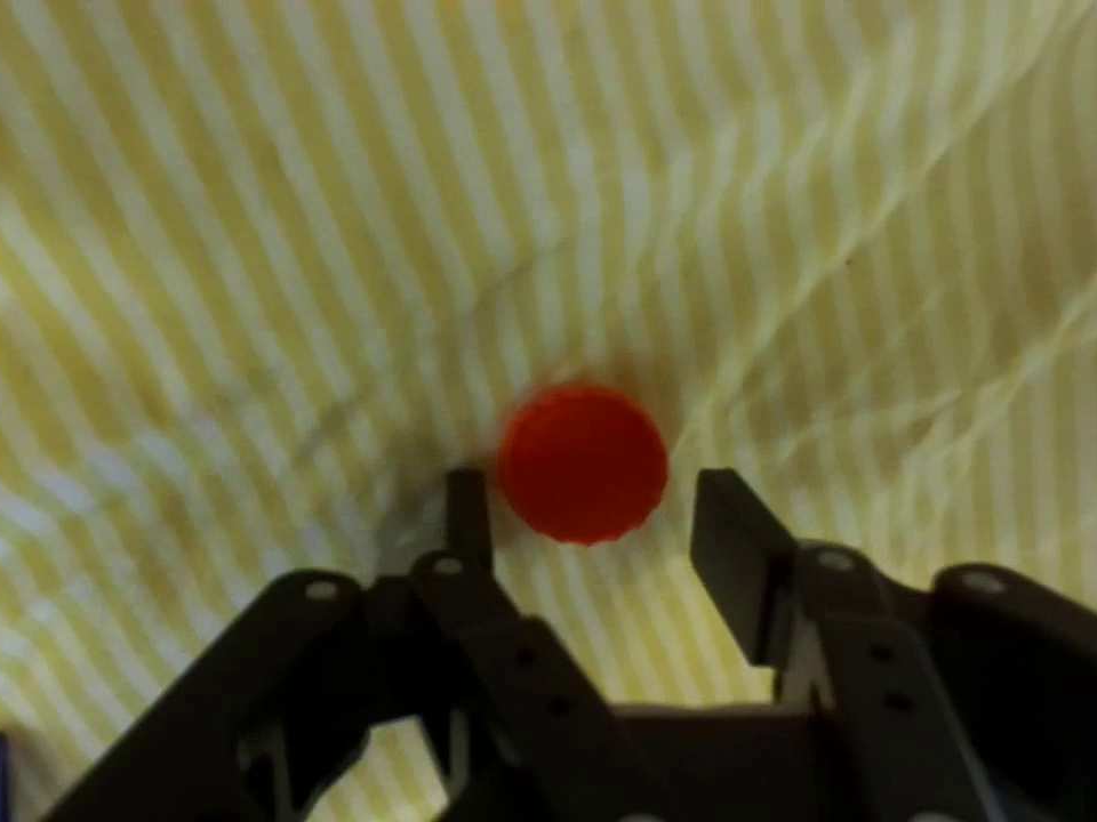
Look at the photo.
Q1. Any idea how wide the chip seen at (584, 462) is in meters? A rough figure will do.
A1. 0.03

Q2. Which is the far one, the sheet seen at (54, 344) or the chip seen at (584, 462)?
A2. chip

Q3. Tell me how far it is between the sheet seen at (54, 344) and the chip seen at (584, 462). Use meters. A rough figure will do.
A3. 0.09

